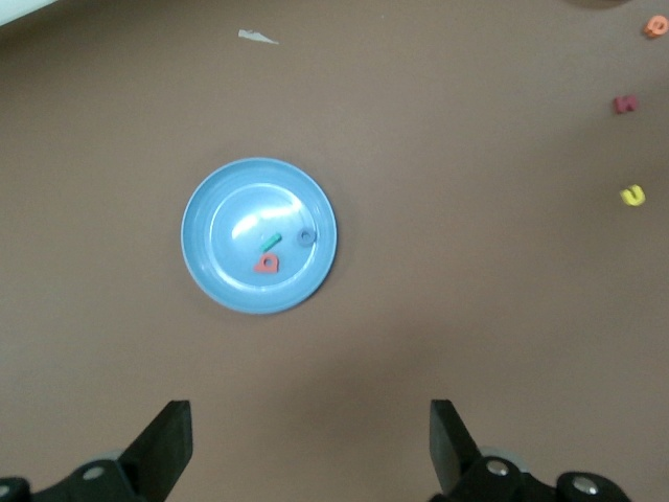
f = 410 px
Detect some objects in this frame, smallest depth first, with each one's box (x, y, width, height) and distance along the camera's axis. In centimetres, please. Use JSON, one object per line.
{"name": "white paper scrap", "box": [238, 29, 41, 16], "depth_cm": 53.6}
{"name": "blue plate", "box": [182, 158, 155, 156], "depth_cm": 53.8}
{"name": "yellow letter", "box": [620, 185, 26, 22], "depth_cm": 55.0}

